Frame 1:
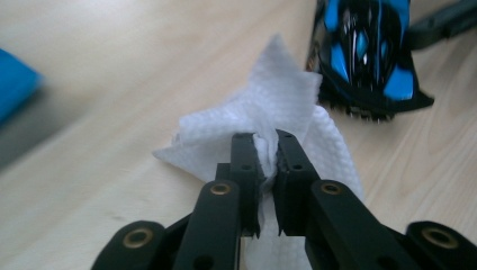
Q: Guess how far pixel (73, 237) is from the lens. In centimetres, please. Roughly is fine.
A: 11 cm
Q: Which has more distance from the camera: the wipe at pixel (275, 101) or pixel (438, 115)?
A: pixel (438, 115)
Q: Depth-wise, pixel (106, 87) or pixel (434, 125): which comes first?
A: pixel (106, 87)
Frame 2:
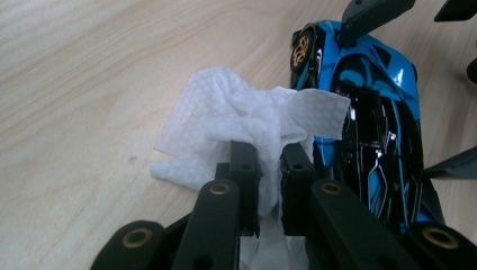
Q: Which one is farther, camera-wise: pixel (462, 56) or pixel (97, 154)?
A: pixel (462, 56)
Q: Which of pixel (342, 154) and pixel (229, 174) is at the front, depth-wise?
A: pixel (229, 174)
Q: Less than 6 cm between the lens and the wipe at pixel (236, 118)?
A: no
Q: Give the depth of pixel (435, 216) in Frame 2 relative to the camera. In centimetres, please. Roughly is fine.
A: 9 cm
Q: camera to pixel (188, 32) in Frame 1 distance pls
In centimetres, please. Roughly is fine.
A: 17 cm
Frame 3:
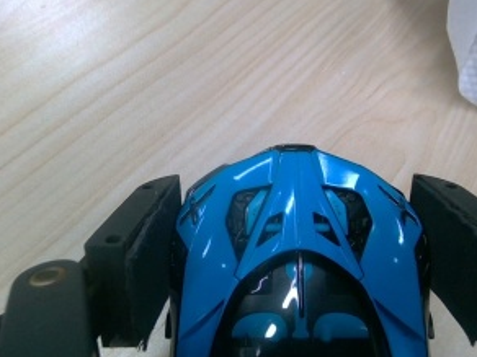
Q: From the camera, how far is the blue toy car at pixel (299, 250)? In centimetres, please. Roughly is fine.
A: 8 cm
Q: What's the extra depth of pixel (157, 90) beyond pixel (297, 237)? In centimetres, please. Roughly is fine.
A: 9 cm
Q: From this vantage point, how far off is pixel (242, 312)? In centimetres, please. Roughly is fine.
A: 7 cm
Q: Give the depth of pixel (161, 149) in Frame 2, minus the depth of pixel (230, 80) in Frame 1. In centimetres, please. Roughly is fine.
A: -6 cm
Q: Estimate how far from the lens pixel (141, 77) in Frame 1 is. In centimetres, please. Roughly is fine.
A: 15 cm
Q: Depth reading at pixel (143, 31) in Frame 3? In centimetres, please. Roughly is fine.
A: 18 cm
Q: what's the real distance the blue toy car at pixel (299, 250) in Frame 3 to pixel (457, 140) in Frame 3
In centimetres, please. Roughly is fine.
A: 13 cm
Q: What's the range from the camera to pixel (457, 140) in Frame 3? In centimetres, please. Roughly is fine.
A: 16 cm
